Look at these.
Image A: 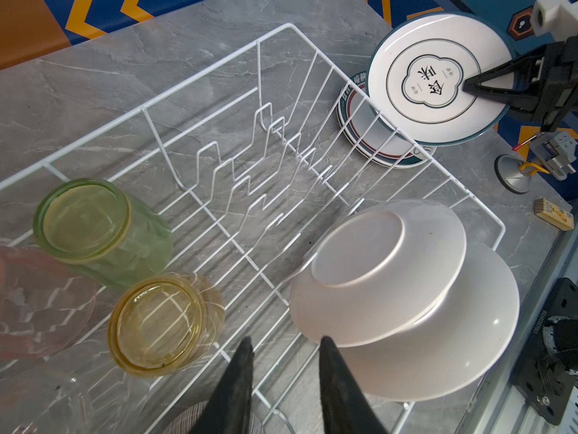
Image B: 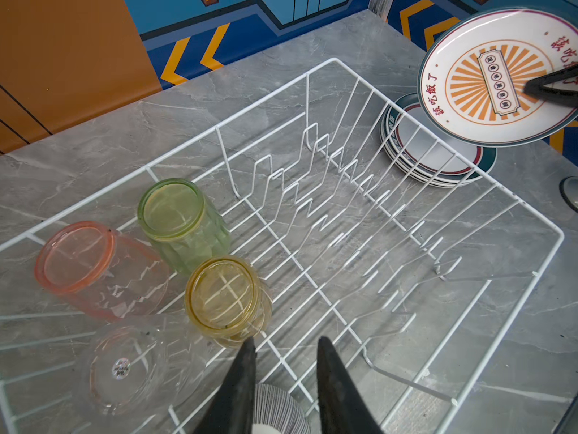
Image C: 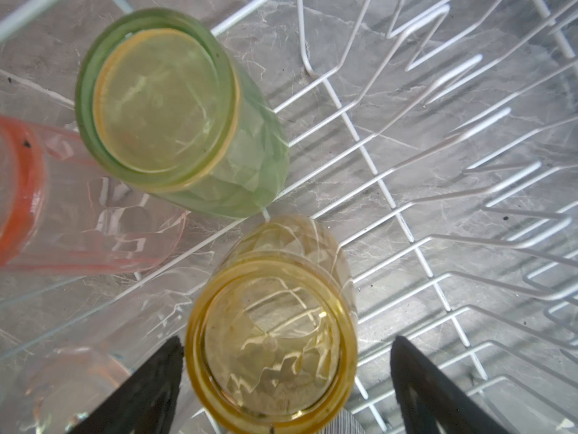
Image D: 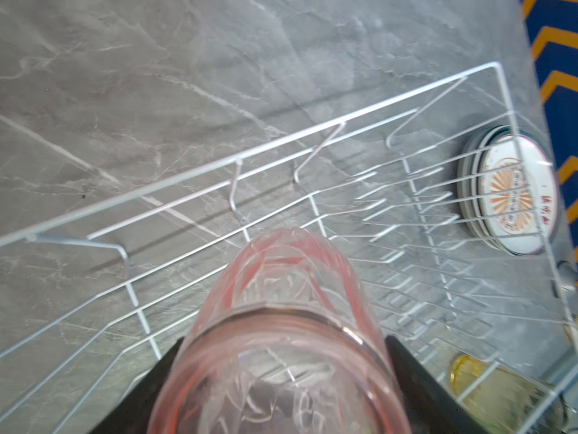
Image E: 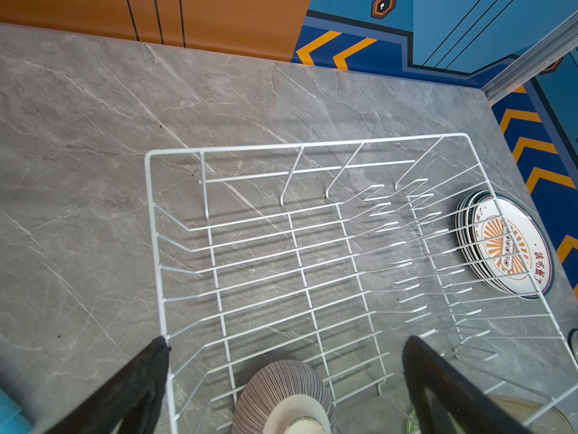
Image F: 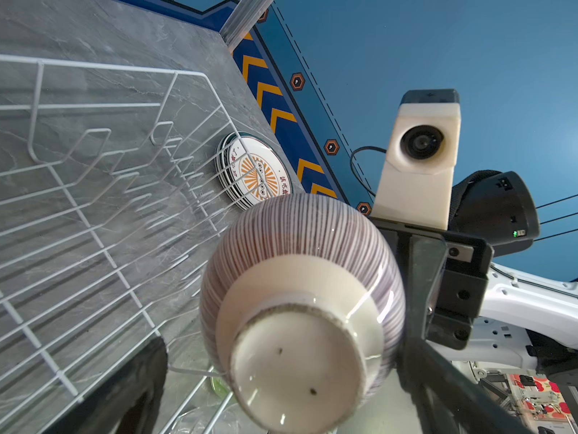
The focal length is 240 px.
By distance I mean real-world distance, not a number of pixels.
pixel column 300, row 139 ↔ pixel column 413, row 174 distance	62 cm.
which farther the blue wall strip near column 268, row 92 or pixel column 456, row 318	The blue wall strip near column 268, row 92.
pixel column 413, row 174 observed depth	15 cm.
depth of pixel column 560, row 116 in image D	50 cm.
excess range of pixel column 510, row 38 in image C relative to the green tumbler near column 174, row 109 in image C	9 cm.
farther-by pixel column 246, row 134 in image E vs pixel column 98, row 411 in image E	33 cm.
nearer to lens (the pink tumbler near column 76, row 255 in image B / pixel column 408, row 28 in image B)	The pink tumbler near column 76, row 255 in image B.
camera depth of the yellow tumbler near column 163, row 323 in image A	17 cm.
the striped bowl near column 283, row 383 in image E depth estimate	25 cm.
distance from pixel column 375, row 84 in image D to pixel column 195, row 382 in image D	37 cm.
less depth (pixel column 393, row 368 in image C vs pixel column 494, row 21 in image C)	Pixel column 393, row 368 in image C.
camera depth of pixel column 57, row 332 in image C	22 cm.
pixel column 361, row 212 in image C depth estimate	19 cm.
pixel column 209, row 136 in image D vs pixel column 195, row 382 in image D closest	Pixel column 195, row 382 in image D.
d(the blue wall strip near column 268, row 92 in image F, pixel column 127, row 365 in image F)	76 cm.
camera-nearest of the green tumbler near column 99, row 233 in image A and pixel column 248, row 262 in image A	The green tumbler near column 99, row 233 in image A.
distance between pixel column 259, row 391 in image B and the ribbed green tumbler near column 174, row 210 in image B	18 cm.
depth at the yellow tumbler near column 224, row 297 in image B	21 cm.
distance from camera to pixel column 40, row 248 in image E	27 cm.
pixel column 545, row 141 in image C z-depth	18 cm.
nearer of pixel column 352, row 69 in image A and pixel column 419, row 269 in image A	Pixel column 419, row 269 in image A.
